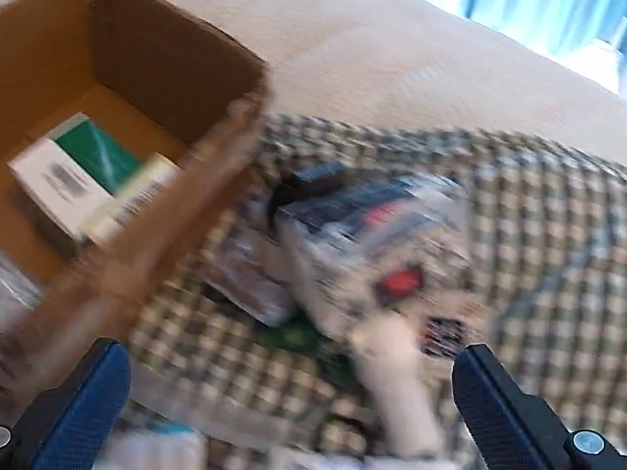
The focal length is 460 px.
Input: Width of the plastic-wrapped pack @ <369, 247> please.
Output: About 7.7 cm
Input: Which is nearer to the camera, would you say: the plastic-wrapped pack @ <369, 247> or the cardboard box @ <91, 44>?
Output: The plastic-wrapped pack
